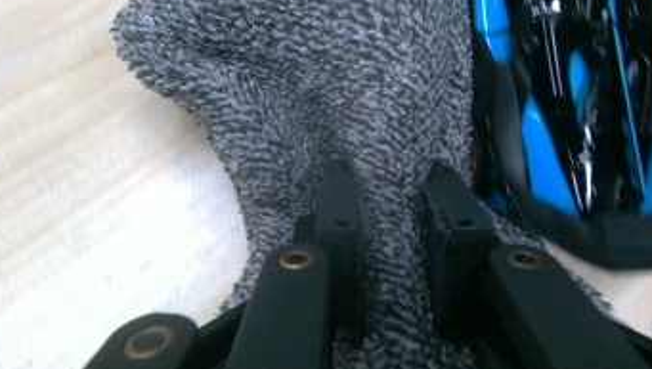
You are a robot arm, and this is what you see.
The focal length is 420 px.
Prompt: the camera and the nubby grey terry cloth at pixel (x=324, y=111) less than 40 millimetres apart?
Response: no

Prompt: Is the surface at (x=260, y=283) more distant from the camera than 100 millimetres?
Response: no

Prompt: Range to the surface at (x=306, y=44)? No need to be exact. Write numbers in words.
Response: eighty-two millimetres

Prompt: What depth does the camera see the surface at (x=297, y=43) at? No need to be exact. Write numbers in words.
Response: eighty-two millimetres

Prompt: Could you check if the surface at (x=119, y=182) is closer to the camera than 250 millimetres?
Response: yes

Prompt: How far is the surface at (x=565, y=362) from where the picture was taken? No need to be exact. Write numbers in words.
Response: forty-seven millimetres

Prompt: please estimate depth for the surface at (x=501, y=257)
No need to be exact. Write numbers in words.
Response: sixty-eight millimetres

Prompt: The surface at (x=565, y=362) to the nubby grey terry cloth at pixel (x=324, y=111), how far? No need to be exact. Write numbers in words.
Response: fifty-nine millimetres

